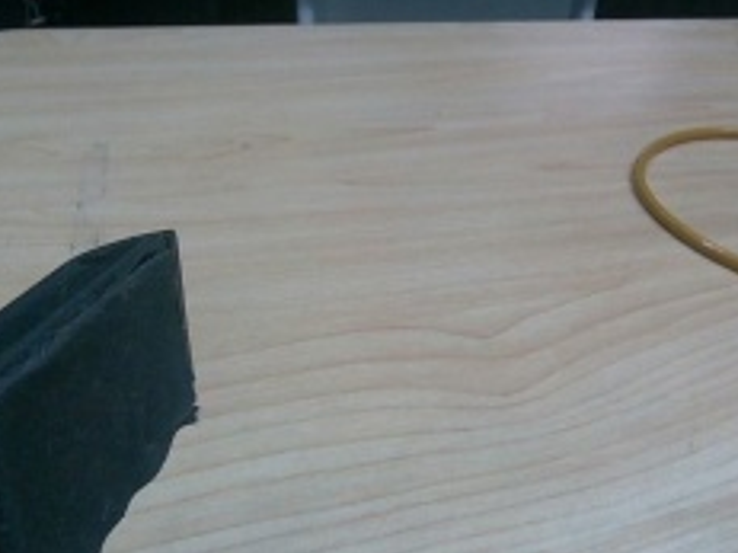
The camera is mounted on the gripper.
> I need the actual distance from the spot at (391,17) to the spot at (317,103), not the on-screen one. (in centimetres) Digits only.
149.5
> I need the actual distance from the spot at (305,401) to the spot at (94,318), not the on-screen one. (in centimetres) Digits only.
12.4
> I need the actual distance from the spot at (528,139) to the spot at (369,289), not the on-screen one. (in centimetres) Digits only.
15.2
